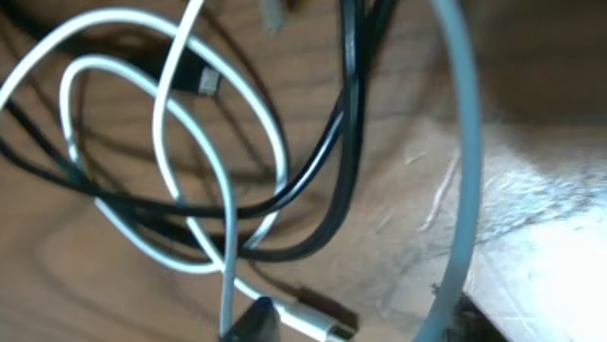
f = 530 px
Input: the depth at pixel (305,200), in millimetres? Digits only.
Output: 160
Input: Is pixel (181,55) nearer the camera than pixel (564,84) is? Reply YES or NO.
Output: NO
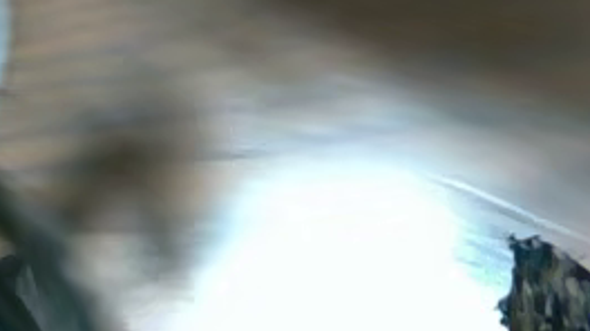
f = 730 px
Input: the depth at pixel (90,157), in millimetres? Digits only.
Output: 161
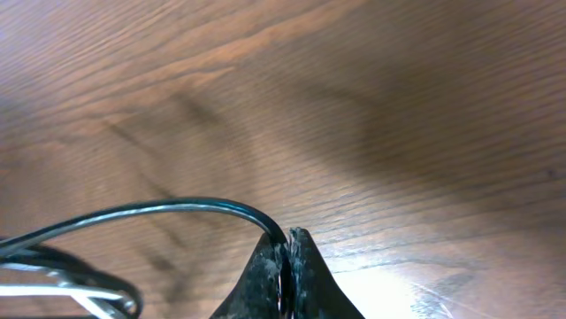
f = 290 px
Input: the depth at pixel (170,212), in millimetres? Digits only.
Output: 237
